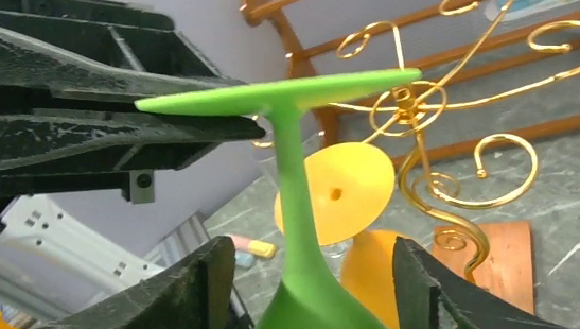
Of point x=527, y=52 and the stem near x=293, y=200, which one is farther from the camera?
That would be point x=527, y=52.

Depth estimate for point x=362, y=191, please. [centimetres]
Roughly 25.9cm.

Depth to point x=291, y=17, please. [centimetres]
It's roughly 78.5cm from the lens.

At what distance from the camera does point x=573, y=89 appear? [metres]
The camera is 0.660m from point x=573, y=89.

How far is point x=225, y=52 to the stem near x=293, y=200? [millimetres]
It comes to 692mm.

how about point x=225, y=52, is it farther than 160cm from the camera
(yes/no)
No

